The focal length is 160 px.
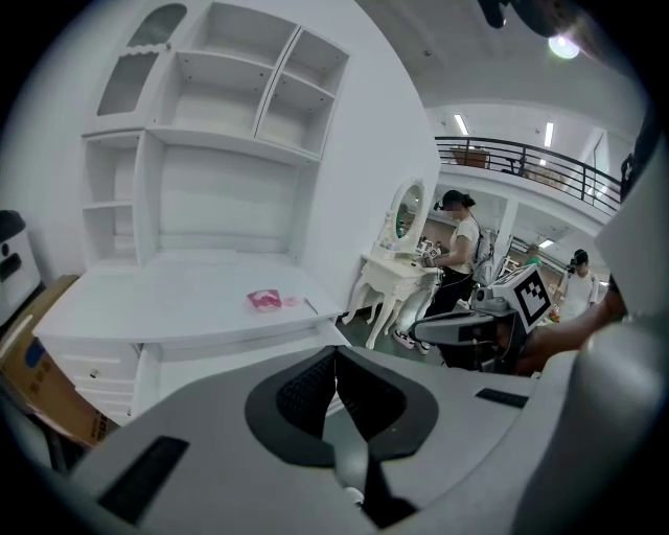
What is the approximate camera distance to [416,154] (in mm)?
1263

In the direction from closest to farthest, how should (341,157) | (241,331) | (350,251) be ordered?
(241,331) < (341,157) < (350,251)

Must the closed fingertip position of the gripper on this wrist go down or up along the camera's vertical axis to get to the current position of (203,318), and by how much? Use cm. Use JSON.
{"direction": "down", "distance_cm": 7.4}

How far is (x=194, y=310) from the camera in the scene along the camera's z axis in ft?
1.106

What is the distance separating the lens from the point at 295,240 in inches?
32.95

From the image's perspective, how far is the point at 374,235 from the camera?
1.396 metres

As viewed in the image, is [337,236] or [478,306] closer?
[478,306]

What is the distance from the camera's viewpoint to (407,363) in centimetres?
7.6

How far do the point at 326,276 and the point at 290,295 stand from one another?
727 millimetres

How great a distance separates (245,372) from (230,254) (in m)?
0.799

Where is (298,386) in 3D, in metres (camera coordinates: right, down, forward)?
(-0.016, 0.056, 0.064)

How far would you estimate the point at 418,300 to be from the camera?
1844 millimetres

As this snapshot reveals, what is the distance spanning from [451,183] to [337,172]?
3.658m

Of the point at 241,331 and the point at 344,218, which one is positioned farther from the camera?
the point at 344,218

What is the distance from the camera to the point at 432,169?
59.52 inches

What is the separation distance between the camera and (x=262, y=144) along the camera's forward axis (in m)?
0.481

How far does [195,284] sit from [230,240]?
38.1 centimetres

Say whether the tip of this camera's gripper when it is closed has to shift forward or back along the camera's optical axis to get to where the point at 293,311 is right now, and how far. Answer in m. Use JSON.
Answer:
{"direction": "forward", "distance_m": 0.355}

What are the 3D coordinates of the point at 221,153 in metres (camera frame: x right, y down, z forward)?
(-0.530, -0.549, 0.555)

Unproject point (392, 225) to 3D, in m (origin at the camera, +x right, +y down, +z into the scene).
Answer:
(0.562, -0.413, 1.417)

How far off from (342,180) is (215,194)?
760 mm

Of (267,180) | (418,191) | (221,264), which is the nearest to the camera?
(221,264)

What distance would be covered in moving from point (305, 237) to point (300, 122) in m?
0.646

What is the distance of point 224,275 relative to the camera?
53.7cm

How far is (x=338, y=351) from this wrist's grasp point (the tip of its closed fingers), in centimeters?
1.0

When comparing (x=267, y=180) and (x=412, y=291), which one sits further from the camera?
(x=412, y=291)

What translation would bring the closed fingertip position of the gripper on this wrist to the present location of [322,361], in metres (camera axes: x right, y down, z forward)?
(-0.015, 0.003, -0.021)
